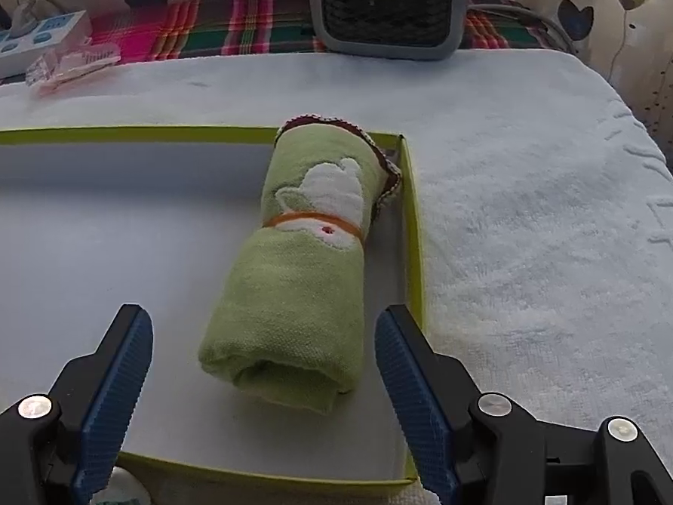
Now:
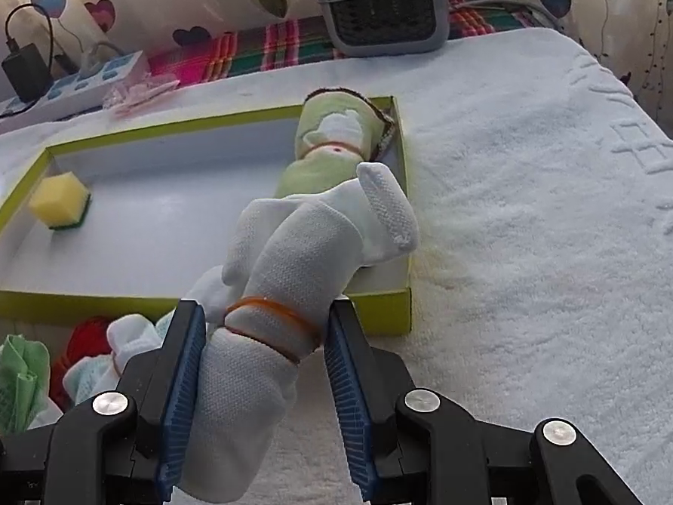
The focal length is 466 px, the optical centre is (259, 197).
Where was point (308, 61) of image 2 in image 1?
[281, 49]
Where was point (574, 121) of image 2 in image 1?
[609, 193]
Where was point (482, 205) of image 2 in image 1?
[500, 306]
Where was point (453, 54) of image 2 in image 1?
[466, 72]
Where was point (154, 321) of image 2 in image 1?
hidden
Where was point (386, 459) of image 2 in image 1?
on the gripper
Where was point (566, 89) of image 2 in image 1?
[601, 146]
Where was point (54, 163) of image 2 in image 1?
out of view
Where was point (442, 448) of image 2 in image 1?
on the gripper
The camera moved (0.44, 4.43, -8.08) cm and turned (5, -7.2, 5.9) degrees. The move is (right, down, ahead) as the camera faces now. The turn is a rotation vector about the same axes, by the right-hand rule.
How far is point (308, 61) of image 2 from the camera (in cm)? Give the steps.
In image 1: (281, 49)
Lens distortion: small
Corrected for the turn = (281, 49) rotated by (-5, 7.2, -5.9) degrees = (326, 87)
Parallax in y = 87 − 61 = 26 px
Pixels from centre = 87 − 197 = -110 px
Depth = (focal length × move down − pixels from centre × move ahead) / parallax = (466 × 4.43 − (-110) × (-8.08)) / 26 = (2064.38 − 888.8) / 26 = 1175.58 / 26 = 45.2 cm
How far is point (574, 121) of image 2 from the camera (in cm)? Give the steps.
In image 1: (609, 193)
Lens distortion: too large to triangulate
Depth ≈ 25.9 cm
